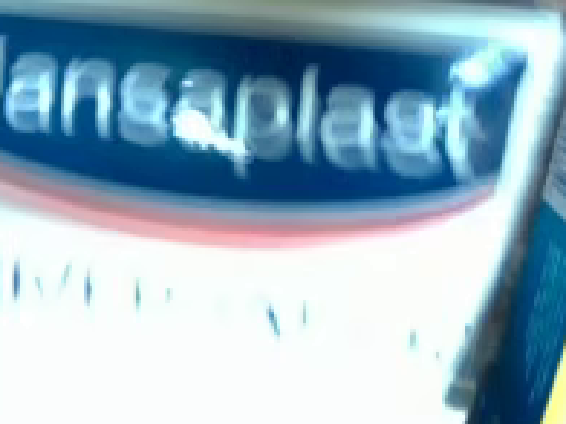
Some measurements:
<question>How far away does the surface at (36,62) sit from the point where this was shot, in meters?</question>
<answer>0.10 meters</answer>
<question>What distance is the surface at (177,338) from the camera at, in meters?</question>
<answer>0.12 meters</answer>
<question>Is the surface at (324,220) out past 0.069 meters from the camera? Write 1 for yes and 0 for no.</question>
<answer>1</answer>
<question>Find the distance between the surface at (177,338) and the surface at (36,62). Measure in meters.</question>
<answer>0.04 meters</answer>
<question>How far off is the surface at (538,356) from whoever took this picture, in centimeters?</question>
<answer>14 centimeters</answer>
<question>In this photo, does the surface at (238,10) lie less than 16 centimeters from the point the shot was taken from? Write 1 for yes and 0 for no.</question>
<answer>1</answer>
